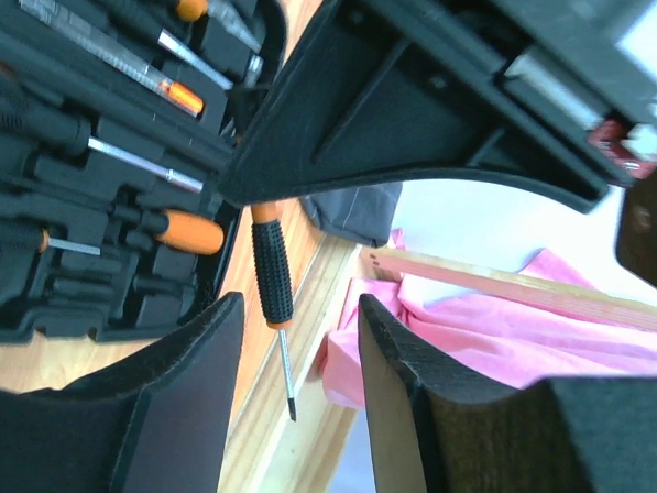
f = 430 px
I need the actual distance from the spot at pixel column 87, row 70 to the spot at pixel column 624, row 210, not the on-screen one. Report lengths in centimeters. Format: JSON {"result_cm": 27.2}
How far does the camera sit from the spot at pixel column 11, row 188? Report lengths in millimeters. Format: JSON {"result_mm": 222}
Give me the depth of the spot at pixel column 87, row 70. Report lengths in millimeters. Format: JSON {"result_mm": 235}
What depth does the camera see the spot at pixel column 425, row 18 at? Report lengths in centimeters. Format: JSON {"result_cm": 11.1}
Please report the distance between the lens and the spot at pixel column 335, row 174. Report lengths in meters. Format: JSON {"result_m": 0.142}
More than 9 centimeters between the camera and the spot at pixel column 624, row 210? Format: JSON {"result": true}
